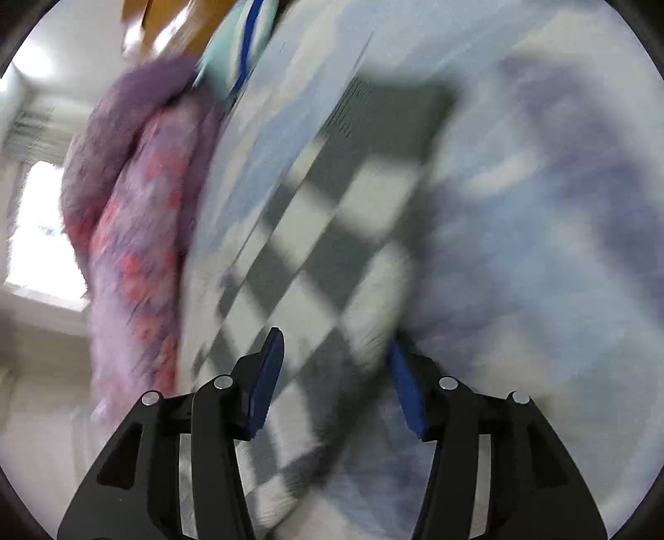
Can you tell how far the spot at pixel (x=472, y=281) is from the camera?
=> That's 0.100 metres.
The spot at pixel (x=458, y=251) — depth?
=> It's about 0.106 metres away.
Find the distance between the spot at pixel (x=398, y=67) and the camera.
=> Looks like 0.143 metres.
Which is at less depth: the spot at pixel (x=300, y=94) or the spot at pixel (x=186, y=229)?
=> Closer: the spot at pixel (x=300, y=94)
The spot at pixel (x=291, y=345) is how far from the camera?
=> The depth is 0.163 metres.
